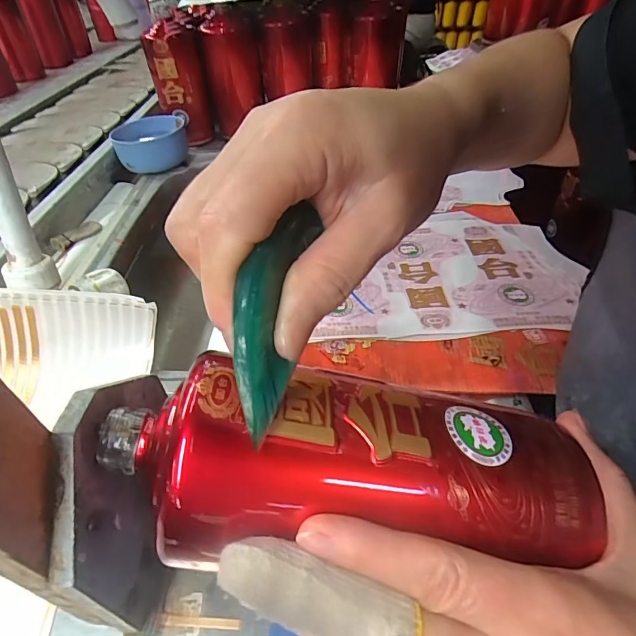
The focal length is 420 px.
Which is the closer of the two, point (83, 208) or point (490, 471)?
point (490, 471)

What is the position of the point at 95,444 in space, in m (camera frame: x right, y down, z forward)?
(-0.091, 0.051, 0.169)

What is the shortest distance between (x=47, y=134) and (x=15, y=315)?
479 mm

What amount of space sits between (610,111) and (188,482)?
303 millimetres

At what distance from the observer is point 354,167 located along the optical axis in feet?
0.445

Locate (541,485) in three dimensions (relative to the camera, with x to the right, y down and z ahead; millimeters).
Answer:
(84, 63, 169)

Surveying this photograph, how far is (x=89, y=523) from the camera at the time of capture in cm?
16.5

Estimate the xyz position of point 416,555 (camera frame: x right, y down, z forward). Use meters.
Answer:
(0.031, 0.076, 0.142)

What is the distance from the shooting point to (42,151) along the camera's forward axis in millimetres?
586

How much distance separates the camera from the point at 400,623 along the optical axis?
0.134 m

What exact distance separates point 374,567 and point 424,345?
21.8 centimetres

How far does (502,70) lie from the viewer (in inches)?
9.05

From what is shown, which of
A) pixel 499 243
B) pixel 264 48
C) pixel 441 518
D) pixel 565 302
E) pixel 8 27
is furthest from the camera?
pixel 8 27

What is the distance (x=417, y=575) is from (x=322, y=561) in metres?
0.030

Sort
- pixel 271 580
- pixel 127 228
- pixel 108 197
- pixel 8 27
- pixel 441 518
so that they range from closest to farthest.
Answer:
1. pixel 271 580
2. pixel 441 518
3. pixel 127 228
4. pixel 108 197
5. pixel 8 27

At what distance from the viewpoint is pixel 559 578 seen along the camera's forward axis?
15.0cm

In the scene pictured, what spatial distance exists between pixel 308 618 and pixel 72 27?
1.170 metres

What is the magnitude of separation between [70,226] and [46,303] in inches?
10.46

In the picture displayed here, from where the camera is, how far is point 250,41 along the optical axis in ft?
1.889

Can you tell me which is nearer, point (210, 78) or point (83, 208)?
point (83, 208)

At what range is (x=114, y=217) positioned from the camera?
1.660 ft

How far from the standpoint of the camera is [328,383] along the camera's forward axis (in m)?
0.173

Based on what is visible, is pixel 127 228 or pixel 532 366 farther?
pixel 127 228
